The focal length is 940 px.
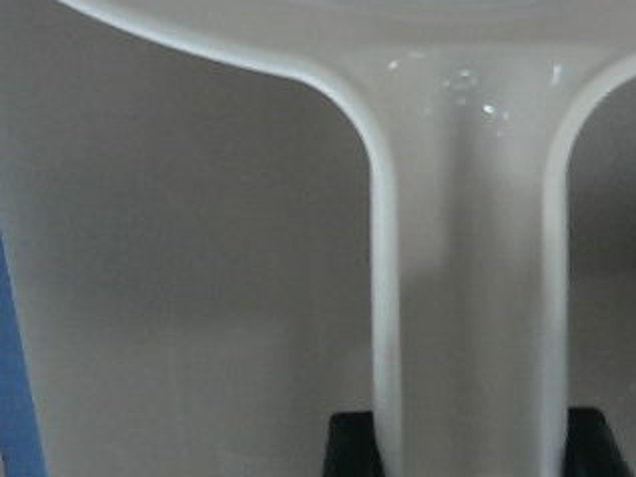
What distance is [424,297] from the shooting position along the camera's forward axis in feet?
0.479

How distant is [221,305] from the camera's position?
0.225 m

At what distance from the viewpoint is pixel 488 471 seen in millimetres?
145

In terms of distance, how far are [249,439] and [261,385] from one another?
1.4 cm

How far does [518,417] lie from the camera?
0.471ft

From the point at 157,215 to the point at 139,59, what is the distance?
3.6 cm

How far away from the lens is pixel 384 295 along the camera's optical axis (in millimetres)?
149

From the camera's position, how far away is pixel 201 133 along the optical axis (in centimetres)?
21.6

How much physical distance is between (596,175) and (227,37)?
0.105 meters

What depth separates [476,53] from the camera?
0.146m

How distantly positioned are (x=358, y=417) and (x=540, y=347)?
0.032m

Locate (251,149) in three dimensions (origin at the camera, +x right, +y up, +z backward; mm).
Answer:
(-15, 20, -216)

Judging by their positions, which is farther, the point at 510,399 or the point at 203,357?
the point at 203,357

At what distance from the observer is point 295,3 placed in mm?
179

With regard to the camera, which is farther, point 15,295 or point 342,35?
point 15,295

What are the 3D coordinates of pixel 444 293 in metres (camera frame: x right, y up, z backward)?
(0.020, -0.009, -0.146)

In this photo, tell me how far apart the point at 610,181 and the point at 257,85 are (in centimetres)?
8.5

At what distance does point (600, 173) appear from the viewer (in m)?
0.214

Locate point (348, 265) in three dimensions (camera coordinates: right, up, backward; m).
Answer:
(0.007, -0.006, -0.221)

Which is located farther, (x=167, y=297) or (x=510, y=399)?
(x=167, y=297)
